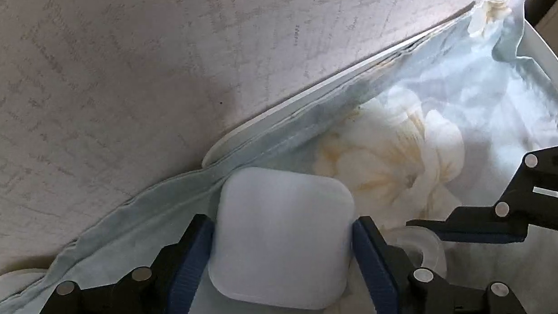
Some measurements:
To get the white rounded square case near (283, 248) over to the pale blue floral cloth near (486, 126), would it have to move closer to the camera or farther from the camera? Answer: Farther.
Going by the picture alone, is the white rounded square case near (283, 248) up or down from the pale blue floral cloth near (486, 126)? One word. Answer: Down.
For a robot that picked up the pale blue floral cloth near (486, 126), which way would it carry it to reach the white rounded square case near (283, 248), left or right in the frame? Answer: Left.
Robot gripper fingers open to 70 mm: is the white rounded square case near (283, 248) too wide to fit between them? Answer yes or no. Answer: No.
